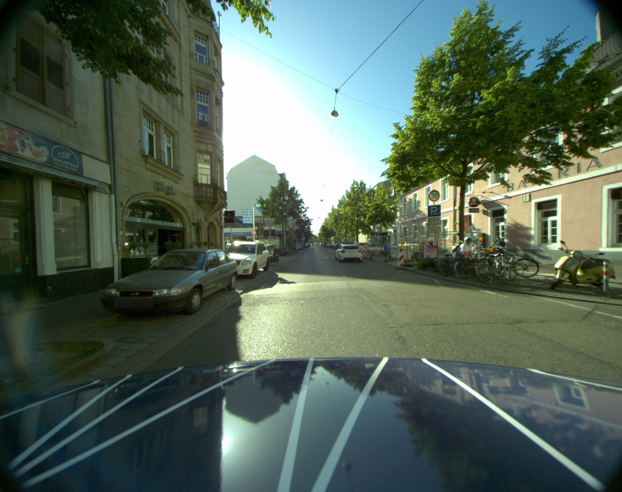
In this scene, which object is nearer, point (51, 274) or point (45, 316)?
point (45, 316)

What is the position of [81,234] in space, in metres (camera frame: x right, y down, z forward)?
(-7.32, -0.45, 6.94)

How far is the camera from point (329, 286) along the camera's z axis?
804 centimetres

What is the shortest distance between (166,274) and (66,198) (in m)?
4.28

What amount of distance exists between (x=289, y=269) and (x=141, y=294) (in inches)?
413

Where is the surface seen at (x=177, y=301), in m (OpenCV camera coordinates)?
(-2.67, 1.06, 4.33)

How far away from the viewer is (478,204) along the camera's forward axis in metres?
16.0

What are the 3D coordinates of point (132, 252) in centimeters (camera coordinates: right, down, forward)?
(-655, 16, 796)

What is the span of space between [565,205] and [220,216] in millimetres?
20588

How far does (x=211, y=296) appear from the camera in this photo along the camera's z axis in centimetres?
578

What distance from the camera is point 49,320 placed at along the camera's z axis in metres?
4.81

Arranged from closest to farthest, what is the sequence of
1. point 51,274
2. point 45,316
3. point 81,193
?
point 45,316
point 51,274
point 81,193

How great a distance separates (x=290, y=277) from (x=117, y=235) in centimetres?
696

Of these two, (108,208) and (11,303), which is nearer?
(11,303)

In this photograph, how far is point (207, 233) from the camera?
1691 cm

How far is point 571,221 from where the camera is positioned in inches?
414

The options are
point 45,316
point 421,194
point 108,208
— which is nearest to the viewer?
point 45,316

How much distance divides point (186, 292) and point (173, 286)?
291 millimetres

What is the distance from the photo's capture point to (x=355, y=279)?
30.3 ft

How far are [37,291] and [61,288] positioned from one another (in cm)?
43

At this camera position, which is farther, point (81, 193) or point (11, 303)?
point (81, 193)

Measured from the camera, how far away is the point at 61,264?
699cm

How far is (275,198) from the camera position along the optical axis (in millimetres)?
25891
